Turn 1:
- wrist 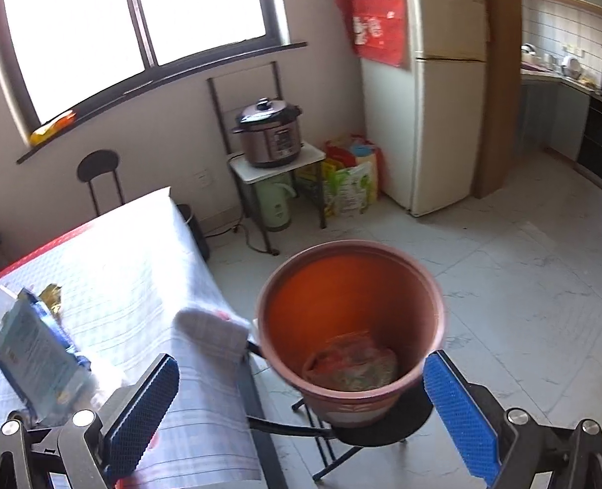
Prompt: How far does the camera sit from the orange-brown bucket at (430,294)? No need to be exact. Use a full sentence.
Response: Looking through the camera, the orange-brown bucket at (430,294) is about 40 centimetres away.

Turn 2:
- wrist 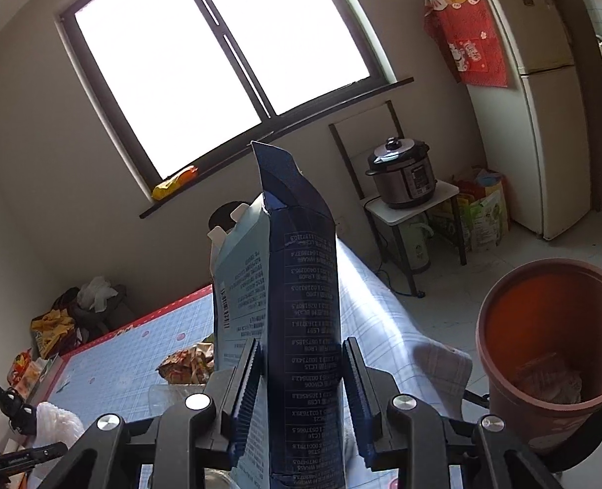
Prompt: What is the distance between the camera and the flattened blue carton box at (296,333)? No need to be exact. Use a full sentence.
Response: The z-distance from the camera to the flattened blue carton box at (296,333) is 10 centimetres.

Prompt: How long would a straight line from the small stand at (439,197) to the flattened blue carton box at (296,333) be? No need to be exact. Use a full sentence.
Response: The segment joining the small stand at (439,197) and the flattened blue carton box at (296,333) has a length of 130 centimetres.

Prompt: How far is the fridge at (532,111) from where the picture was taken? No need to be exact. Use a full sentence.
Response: The range from the camera to the fridge at (532,111) is 92 centimetres.

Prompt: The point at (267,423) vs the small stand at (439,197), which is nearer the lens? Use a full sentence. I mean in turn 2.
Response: Comparing the point at (267,423) with the small stand at (439,197), the nearer to the camera is the point at (267,423).

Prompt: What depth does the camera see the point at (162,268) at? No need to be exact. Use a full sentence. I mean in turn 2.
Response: The camera's distance to the point at (162,268) comes out to 152 centimetres.

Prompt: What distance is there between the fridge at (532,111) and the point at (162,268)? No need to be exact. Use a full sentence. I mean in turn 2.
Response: distance from the fridge at (532,111) to the point at (162,268) is roughly 196 centimetres

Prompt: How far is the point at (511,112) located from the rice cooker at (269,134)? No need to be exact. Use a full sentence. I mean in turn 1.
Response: Between the point at (511,112) and the rice cooker at (269,134), the distance is 141 centimetres.

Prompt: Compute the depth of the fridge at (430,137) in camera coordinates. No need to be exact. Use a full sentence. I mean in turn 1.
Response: The camera is separated from the fridge at (430,137) by 127 centimetres.

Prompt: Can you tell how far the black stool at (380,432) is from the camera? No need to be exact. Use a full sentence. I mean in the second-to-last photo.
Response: Relative to the camera, the black stool at (380,432) sits at a depth of 48 centimetres.

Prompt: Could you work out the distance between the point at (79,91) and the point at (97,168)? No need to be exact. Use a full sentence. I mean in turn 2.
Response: The point at (79,91) and the point at (97,168) sit about 44 centimetres from each other.

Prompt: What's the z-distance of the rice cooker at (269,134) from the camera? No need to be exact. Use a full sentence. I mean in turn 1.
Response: Looking through the camera, the rice cooker at (269,134) is about 119 centimetres away.

